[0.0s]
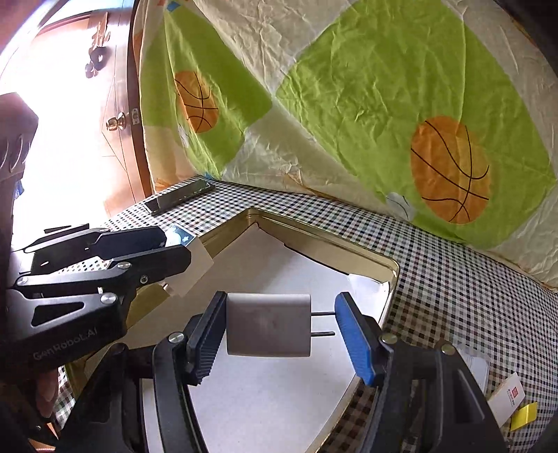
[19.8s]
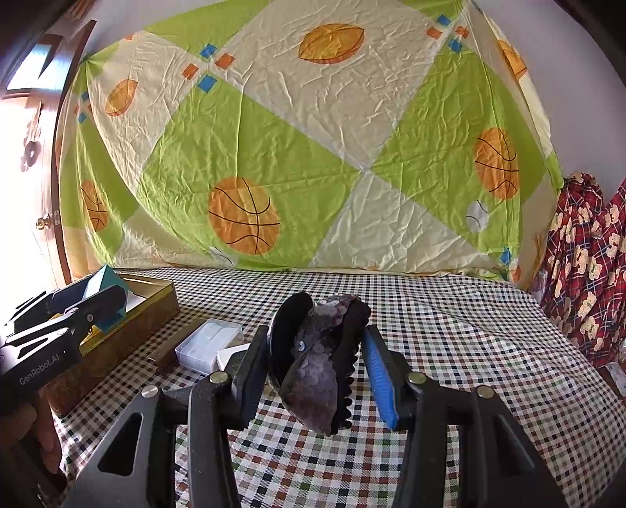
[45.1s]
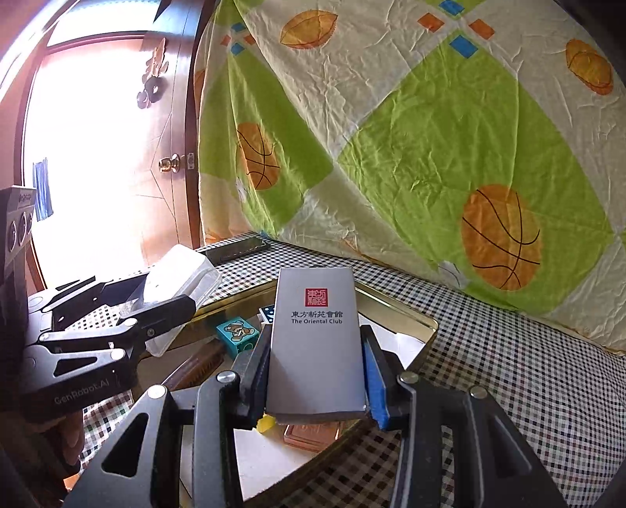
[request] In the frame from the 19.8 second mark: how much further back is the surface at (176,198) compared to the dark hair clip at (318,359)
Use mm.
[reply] 347 mm
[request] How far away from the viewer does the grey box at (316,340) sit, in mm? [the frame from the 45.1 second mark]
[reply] 101 mm
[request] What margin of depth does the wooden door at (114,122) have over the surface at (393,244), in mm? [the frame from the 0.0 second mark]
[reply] 151 mm
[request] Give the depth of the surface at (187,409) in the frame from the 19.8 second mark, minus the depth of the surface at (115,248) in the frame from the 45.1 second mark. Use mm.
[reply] -1037 mm
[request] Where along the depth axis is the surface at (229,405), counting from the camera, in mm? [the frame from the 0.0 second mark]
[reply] 123 mm
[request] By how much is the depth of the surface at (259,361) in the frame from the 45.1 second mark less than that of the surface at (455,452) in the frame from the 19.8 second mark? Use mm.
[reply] 36 mm
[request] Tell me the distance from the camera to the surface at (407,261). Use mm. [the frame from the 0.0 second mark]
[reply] 268 mm
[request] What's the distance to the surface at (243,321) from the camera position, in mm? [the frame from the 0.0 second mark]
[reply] 105 mm
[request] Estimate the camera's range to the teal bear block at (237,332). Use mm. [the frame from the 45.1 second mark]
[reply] 229 mm
